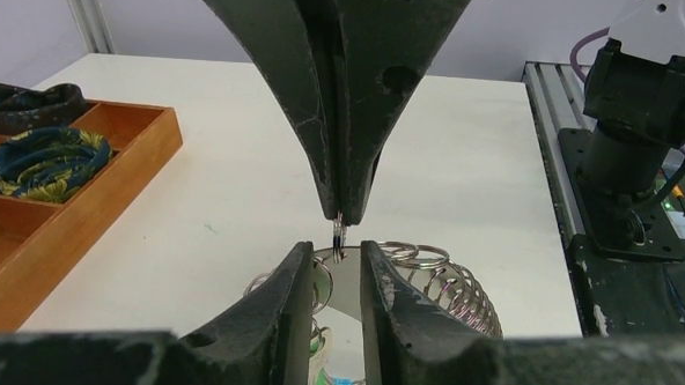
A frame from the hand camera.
how much distance between gripper fingers and the brown wooden tray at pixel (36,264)
Reply in plain English. Around 0.295 m, I'd say.
